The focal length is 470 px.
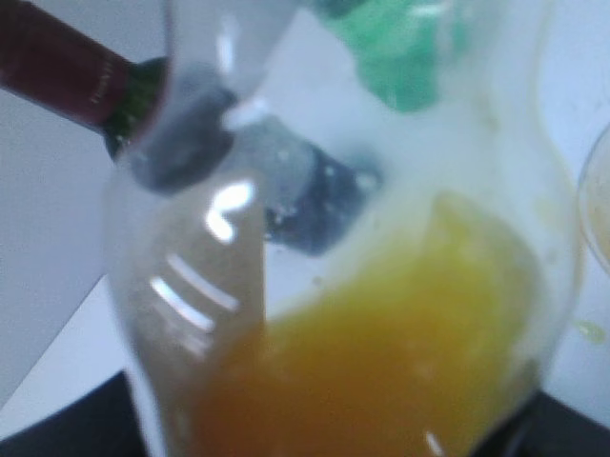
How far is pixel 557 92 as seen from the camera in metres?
0.232

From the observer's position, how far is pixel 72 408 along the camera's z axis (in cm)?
7.4

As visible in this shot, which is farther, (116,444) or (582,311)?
(582,311)

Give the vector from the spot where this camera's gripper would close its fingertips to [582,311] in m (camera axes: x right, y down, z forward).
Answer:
(0.111, 0.007, 0.074)

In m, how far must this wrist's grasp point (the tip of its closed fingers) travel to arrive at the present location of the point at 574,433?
0.064

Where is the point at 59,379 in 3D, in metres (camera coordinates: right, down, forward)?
(-0.191, 0.126, 0.363)

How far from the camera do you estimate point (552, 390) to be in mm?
189

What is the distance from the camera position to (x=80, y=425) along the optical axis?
0.224 feet

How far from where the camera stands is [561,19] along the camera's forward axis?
24.4 centimetres

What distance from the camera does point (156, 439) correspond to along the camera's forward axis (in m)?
0.077

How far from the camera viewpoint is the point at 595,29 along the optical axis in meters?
0.232

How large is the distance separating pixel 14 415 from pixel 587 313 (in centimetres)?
41.4

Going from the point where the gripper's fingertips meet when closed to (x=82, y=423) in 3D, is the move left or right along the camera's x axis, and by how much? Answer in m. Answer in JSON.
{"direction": "left", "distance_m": 0.035}

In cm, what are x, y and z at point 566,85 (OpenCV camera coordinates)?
(12.6, -6.4, 23.0)

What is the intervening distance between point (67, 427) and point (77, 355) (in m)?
0.334

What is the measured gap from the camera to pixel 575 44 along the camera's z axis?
0.235m

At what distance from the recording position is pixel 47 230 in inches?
14.36

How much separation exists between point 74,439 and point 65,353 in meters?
0.353

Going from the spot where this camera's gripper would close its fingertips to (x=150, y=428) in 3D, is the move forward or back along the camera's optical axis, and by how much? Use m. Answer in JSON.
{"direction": "back", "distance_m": 0.047}

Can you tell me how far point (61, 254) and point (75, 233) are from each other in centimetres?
1.9

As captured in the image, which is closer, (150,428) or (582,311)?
(150,428)

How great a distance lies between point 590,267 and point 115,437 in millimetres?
197

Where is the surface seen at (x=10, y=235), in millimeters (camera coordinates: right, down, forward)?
(-220, 15, 349)

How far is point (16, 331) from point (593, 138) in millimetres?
420

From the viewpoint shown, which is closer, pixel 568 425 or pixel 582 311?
pixel 568 425
